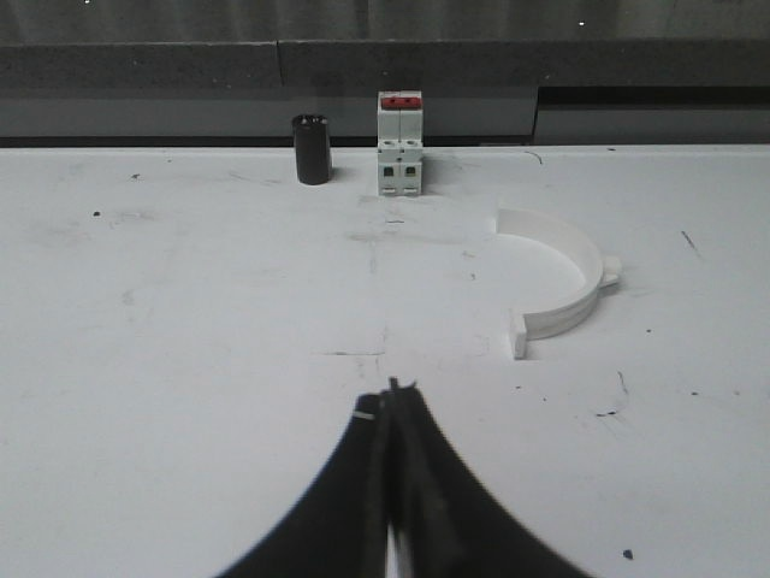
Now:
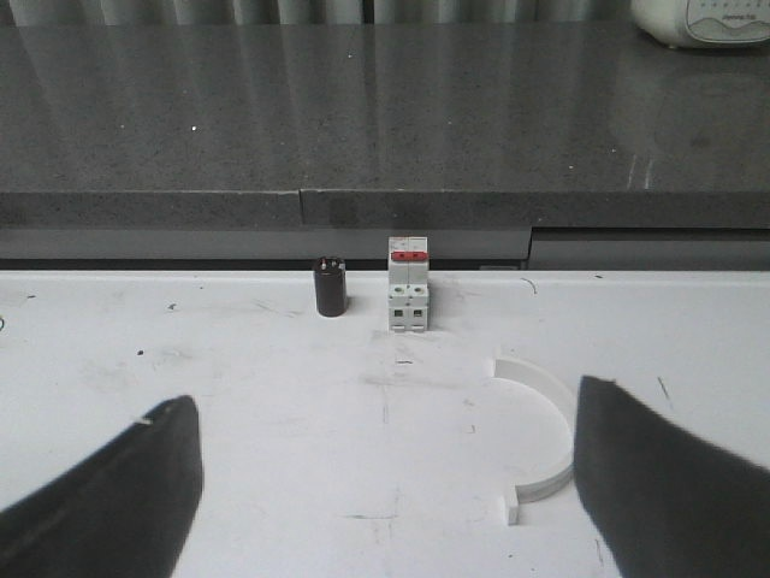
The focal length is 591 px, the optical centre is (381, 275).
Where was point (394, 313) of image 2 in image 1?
[383, 172]
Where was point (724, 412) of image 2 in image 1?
[759, 260]
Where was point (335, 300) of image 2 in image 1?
[317, 163]
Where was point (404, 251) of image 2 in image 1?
[395, 97]
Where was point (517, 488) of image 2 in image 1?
[526, 317]
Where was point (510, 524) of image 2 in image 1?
[517, 358]
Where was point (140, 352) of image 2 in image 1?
[96, 213]
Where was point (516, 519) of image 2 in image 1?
[524, 352]
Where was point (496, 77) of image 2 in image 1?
out of view
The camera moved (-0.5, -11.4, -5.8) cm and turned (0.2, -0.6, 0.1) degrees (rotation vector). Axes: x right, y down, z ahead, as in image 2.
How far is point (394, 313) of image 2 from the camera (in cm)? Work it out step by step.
Match in image 1: (383, 172)
Lens distortion: small
Without the rotation = (383, 172) rotated by (-0.2, 0.6, -0.1) degrees = (389, 174)
Parallax in y = 174 - 313 = -139 px
Pixels from centre = 174 - 275 = -101 px
Depth = (focal length * move down - pixels from centre * move ahead) / parallax = (591 * (-11.4) - (-101) * (-5.8)) / (-139) = (-6737.4 - 585.8) / (-139) = -7323.2 / (-139) = 52.7 cm
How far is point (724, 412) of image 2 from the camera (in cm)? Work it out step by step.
Match in image 1: (759, 260)
Lens distortion: small
Without the rotation = (759, 260) rotated by (-0.2, 0.6, -0.1) degrees = (768, 261)
Parallax in y = 261 - 412 = -151 px
Pixels from centre = 261 - 275 = -14 px
Depth = (focal length * move down - pixels from centre * move ahead) / parallax = (591 * (-11.4) - (-14) * (-5.8)) / (-151) = (-6737.4 - 81.2) / (-151) = -6818.6 / (-151) = 45.2 cm
